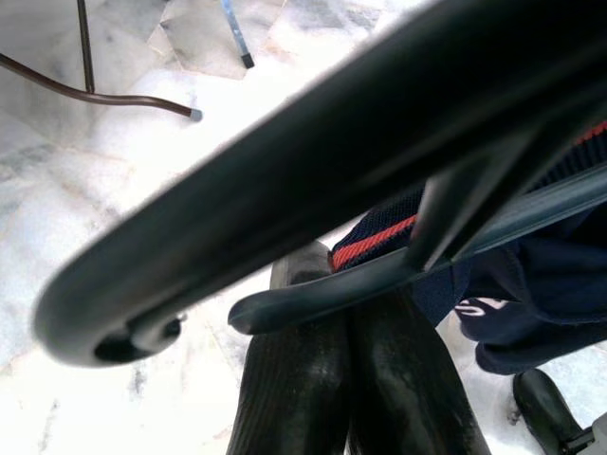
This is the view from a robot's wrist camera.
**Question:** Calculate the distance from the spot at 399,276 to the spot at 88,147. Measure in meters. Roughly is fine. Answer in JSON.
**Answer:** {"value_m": 0.95}

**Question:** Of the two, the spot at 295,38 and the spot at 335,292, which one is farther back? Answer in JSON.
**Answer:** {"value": "spot at 295,38"}

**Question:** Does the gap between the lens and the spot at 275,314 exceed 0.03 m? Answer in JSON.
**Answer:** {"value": true}

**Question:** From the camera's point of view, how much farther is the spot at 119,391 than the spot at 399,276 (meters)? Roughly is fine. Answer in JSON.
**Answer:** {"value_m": 0.59}

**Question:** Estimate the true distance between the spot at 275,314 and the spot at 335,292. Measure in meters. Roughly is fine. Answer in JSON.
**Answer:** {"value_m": 0.01}

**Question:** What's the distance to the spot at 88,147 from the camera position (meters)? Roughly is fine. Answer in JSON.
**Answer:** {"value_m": 0.85}

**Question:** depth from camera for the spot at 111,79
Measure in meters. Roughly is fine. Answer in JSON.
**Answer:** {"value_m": 0.91}

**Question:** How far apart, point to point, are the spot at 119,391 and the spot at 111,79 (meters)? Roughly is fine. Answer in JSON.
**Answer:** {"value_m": 0.71}

